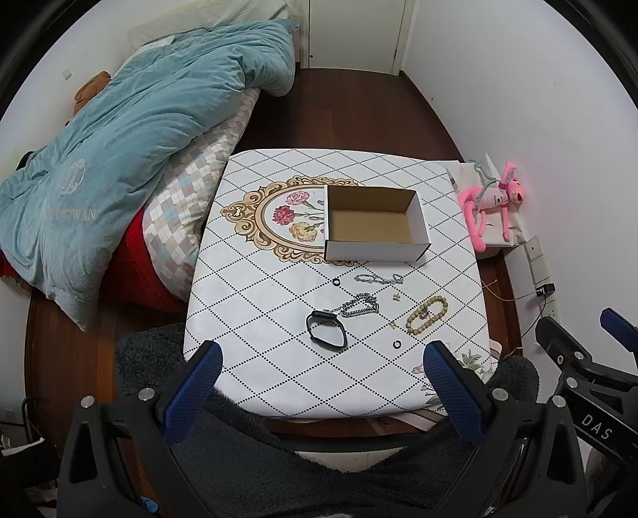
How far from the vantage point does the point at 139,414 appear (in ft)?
0.166

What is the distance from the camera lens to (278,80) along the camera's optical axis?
799mm

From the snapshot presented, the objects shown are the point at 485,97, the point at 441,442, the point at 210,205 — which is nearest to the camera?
the point at 441,442

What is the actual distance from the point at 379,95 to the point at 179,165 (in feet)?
5.523

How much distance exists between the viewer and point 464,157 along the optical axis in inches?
43.26

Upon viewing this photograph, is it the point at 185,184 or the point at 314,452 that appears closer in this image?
the point at 314,452

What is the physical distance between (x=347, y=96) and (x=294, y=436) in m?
1.927

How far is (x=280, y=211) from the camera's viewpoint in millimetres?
475

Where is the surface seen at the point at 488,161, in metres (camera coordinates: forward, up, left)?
(0.805, 0.475, -0.728)

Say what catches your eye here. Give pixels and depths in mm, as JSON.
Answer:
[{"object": "tablecloth", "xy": [255, 319], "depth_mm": 389}]

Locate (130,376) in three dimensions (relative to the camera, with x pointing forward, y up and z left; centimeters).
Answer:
(26.2, -16.2, 29.3)

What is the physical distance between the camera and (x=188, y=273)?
46.2 cm

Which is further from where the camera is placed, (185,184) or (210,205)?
(210,205)

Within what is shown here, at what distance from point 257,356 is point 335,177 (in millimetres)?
399

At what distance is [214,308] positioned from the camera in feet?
1.287

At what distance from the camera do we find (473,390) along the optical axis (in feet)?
0.220

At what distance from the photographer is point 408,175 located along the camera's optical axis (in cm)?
53.2

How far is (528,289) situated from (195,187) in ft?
3.788
